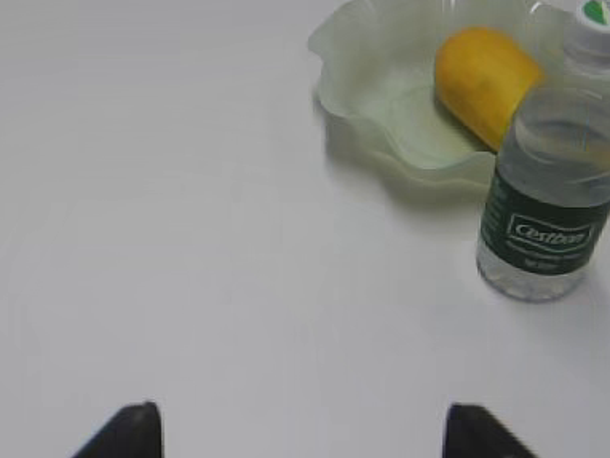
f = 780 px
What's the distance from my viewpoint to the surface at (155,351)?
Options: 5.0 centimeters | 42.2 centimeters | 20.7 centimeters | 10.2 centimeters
42.2 centimeters
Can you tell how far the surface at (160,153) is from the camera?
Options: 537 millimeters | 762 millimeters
537 millimeters
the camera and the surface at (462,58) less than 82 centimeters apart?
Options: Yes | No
Yes
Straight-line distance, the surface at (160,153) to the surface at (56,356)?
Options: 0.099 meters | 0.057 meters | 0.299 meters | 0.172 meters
0.172 meters
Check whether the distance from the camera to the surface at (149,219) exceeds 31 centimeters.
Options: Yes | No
Yes
